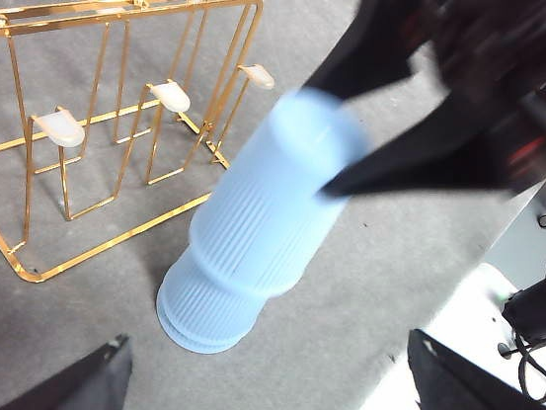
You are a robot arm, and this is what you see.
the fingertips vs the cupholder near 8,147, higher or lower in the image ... lower
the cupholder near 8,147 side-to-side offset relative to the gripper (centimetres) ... 22.9 to the left
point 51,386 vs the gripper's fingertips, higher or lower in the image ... lower
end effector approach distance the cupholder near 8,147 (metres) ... 0.289
